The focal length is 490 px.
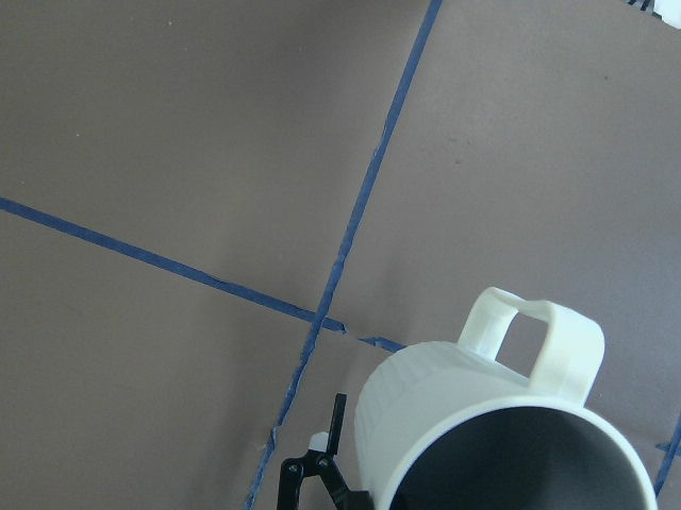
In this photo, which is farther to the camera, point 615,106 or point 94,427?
point 615,106

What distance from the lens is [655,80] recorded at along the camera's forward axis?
1.626 ft

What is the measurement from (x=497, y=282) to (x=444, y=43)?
0.23m

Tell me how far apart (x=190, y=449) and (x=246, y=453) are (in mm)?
49

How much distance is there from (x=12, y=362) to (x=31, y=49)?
0.883ft

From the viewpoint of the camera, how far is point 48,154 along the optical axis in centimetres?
42.3

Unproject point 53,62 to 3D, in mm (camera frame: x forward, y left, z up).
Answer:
(422, 246, 168)

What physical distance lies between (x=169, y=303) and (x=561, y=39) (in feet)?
1.47

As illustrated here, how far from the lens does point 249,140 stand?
1.461 feet

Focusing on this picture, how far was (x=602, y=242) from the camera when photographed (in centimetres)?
49.3

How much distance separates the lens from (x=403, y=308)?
0.47 m

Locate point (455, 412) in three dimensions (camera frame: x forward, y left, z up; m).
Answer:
(0.197, -0.046, -0.062)

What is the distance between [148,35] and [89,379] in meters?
0.31

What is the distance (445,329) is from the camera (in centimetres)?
47.4

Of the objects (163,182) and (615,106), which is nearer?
(163,182)

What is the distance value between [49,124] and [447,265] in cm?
37.5

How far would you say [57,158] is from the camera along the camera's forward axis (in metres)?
0.42

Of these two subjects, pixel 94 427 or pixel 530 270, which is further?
pixel 530 270

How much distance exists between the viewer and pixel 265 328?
45.1 cm

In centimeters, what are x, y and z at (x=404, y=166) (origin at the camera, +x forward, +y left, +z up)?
(46.4, -6.0, 8.6)

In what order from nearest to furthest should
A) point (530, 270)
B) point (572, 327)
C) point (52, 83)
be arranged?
1. point (572, 327)
2. point (52, 83)
3. point (530, 270)

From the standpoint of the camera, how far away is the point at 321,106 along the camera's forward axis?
453mm

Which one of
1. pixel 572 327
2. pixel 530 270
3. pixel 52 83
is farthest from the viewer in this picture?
pixel 530 270
